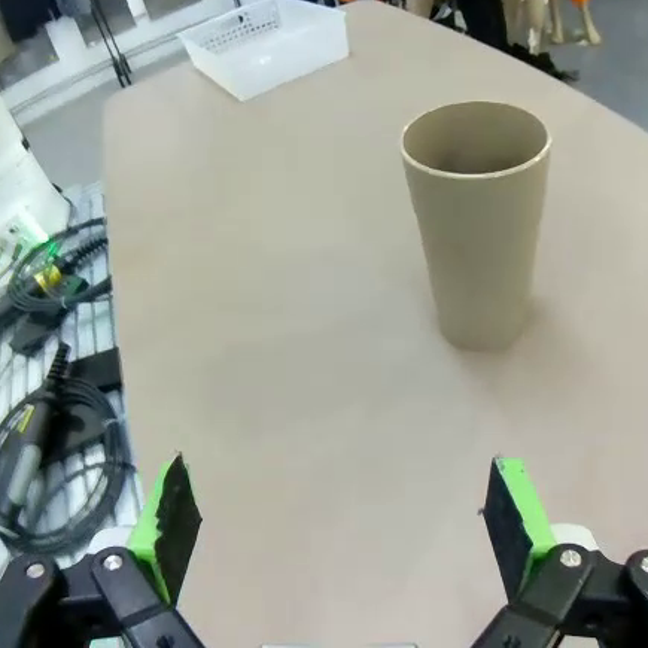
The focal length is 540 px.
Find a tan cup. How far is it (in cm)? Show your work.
Location: (474, 155)
Edge pixels: (419, 225), (538, 225)
Size in the image = 538 - 419 = 119 px
Actual size: about 7.0 cm
Depth = focal length * actual size / size in the image = 540 * 7.0 / 119 = 31.8 cm
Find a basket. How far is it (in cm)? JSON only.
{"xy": [265, 26], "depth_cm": 94.2}
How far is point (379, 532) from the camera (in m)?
0.30
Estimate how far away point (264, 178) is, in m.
0.59
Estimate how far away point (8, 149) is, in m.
0.74
